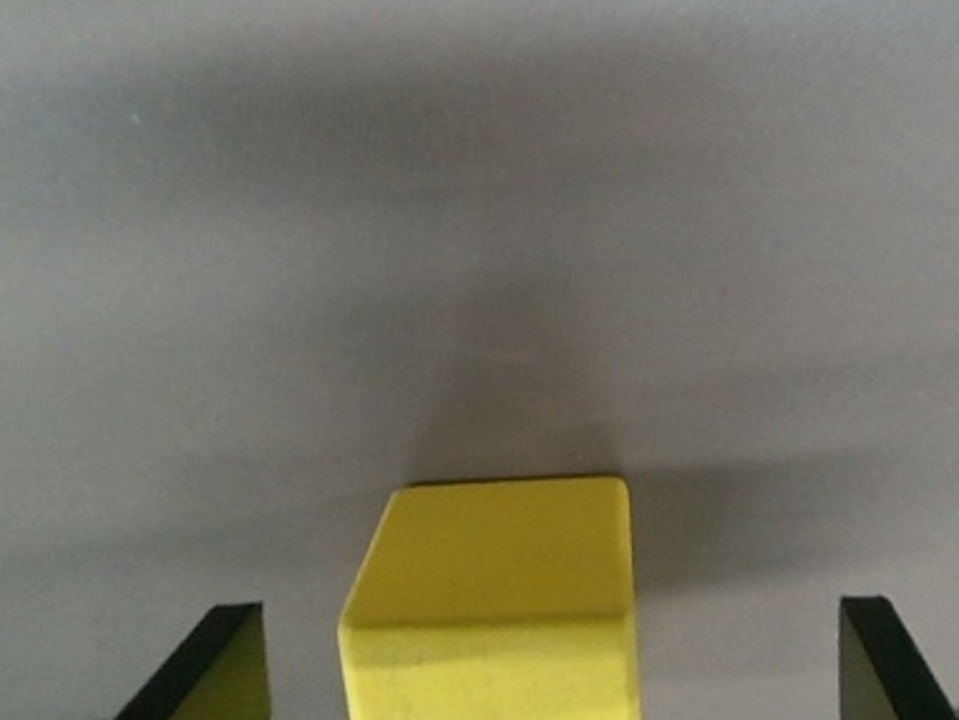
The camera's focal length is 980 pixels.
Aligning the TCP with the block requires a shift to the left.
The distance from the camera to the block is 166 millimeters.
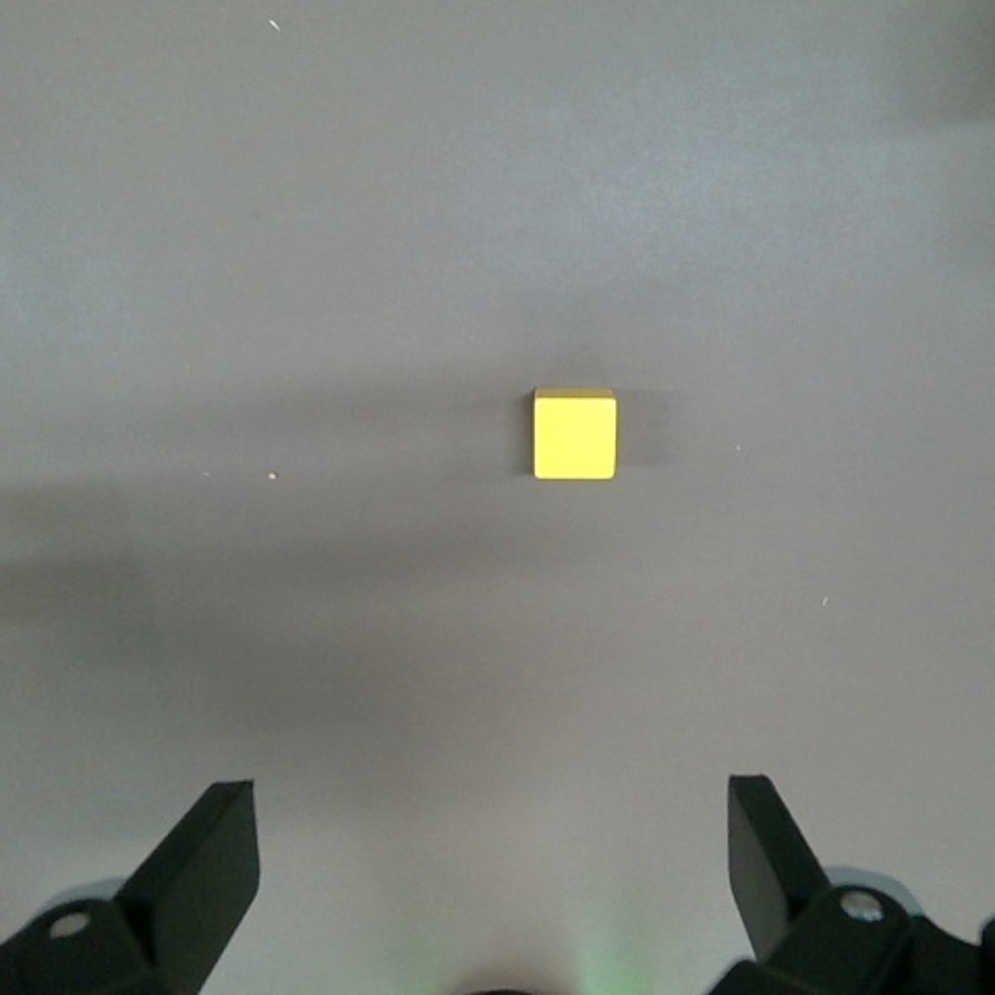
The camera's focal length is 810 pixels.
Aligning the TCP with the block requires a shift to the right.
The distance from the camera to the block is 488 millimeters.
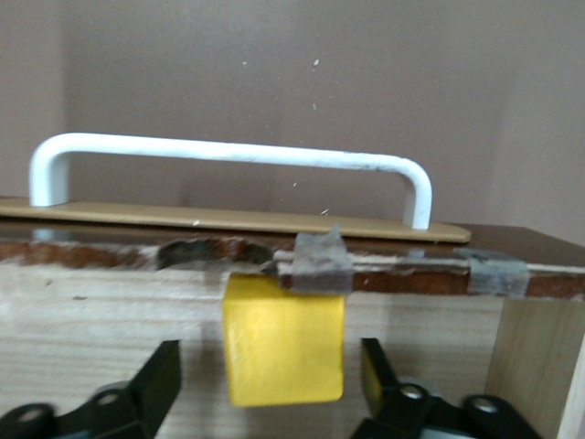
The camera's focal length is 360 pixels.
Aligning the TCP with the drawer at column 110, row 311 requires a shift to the left.
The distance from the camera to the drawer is 183 millimeters.
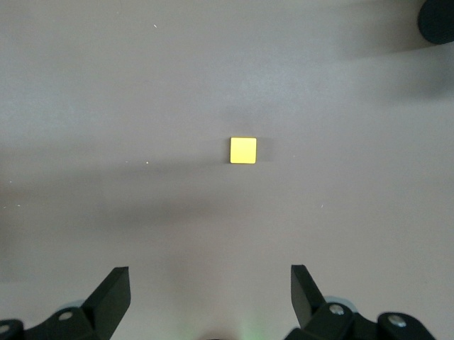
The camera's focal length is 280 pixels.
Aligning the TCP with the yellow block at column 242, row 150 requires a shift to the right.
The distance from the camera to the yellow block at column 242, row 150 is 538 millimeters.
